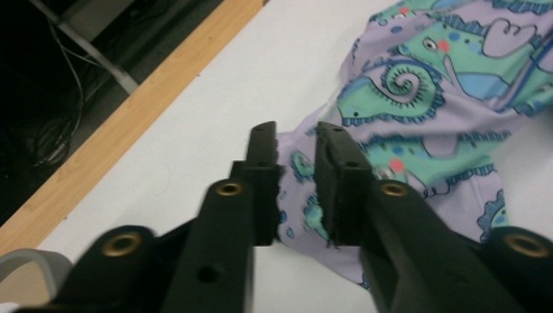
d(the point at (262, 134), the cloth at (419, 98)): 0.117 m
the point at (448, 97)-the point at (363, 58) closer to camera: the point at (448, 97)
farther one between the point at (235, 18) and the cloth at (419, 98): the point at (235, 18)
